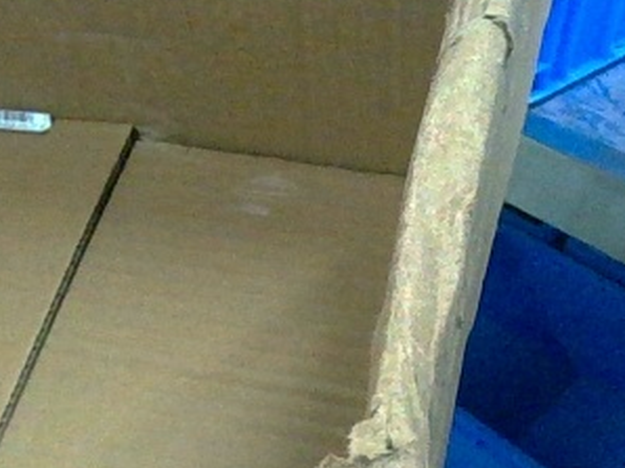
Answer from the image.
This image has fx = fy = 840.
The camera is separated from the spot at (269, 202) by 35.0 centimeters.
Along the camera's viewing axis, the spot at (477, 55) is 10.5 centimeters out.
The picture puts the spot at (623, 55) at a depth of 76.2 centimeters.
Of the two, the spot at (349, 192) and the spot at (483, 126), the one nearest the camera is the spot at (483, 126).
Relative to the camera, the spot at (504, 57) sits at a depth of 10.7 centimeters.
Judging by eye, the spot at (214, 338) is 31.4 centimeters from the camera.
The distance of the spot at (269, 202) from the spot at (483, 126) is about 25.4 centimeters.
